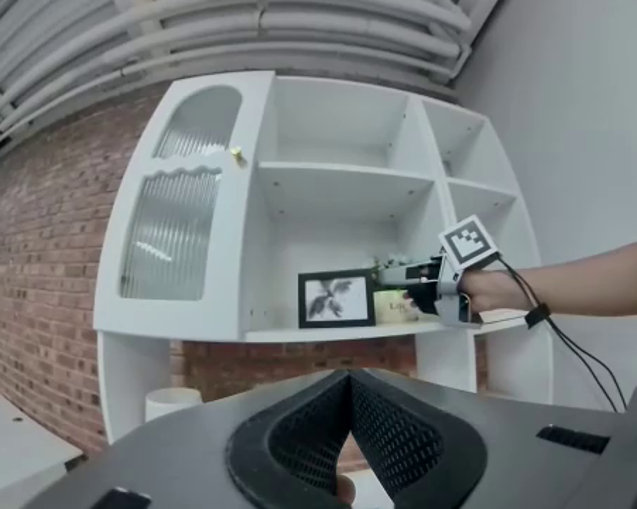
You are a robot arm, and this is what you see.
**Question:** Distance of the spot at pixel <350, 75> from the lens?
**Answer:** approximately 982mm

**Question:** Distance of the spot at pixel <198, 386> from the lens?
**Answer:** approximately 537mm

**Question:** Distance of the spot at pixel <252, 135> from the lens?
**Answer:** approximately 404mm

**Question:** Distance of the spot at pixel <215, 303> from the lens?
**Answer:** approximately 309mm

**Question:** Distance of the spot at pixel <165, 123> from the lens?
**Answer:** approximately 415mm

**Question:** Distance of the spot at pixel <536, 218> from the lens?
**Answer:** approximately 621mm

